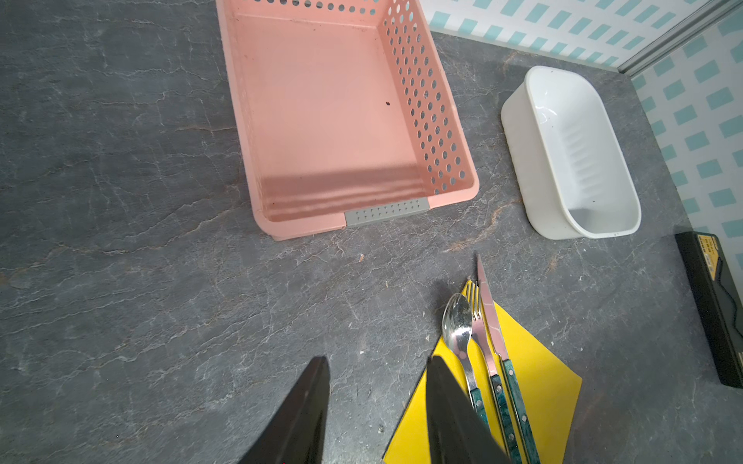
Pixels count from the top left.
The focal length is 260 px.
Q1. Moving the pink basket at (x=354, y=144) toward the knife at (x=488, y=305): is that a move to the left or to the right in this view?
A1. Right

Q2. Where is the pink basket at (x=354, y=144) vertically in the frame compared to the knife at (x=488, y=305), up or down?
A2. Up

